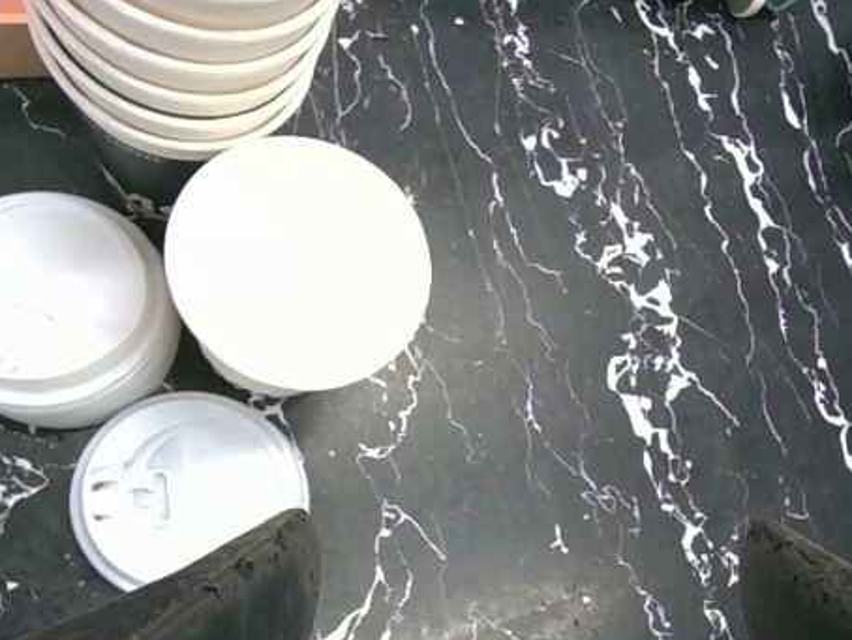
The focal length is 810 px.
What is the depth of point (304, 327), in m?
0.272
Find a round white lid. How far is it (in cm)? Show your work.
Pixel: (297, 235)
Endpoints: (167, 264), (430, 264)
Span in the image = 430 - 167 = 263 px
True span ≈ 8.7 cm
Distance from the camera = focal length * true span / span in the image = 810 * 8.7 / 263 = 26.8 cm
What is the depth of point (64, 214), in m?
0.311
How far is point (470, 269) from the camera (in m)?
0.421
